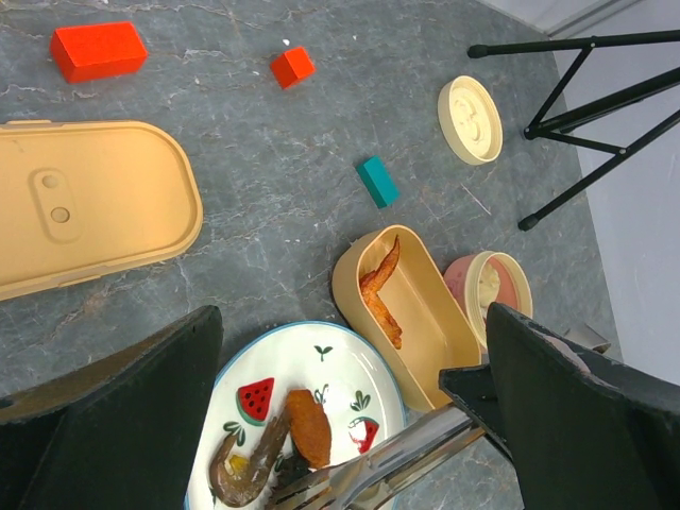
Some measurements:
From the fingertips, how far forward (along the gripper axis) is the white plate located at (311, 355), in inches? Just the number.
4

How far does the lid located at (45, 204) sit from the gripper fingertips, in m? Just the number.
0.23

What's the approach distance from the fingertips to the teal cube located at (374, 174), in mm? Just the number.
280

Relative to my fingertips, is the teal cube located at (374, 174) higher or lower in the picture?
higher

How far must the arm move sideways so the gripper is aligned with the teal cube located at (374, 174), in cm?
right 2

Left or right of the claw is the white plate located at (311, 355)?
left

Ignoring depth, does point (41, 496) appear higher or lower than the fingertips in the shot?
lower

